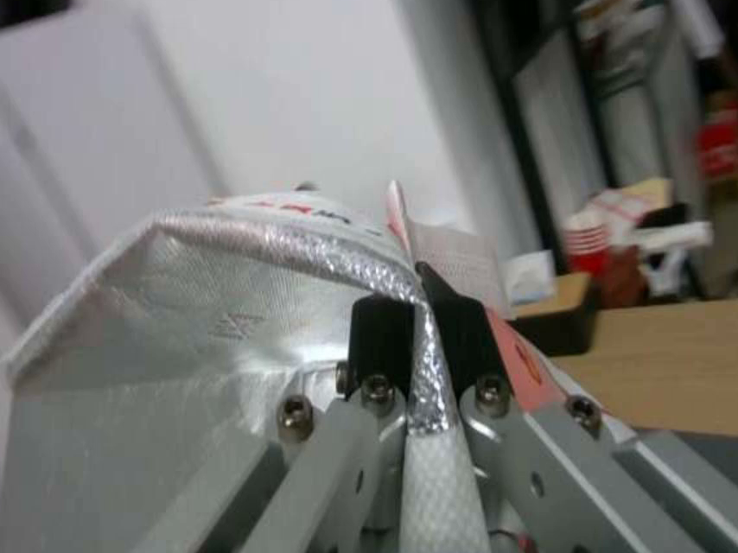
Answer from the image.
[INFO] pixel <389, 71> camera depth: 33.9 inches
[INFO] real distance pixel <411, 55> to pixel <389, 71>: 2.0 inches
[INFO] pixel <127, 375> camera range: 7.4 inches
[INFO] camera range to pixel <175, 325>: 6.8 inches
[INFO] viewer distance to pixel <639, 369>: 26.0 inches
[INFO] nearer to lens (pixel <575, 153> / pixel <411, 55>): pixel <411, 55>
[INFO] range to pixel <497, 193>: 39.7 inches
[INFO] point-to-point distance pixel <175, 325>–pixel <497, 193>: 36.9 inches
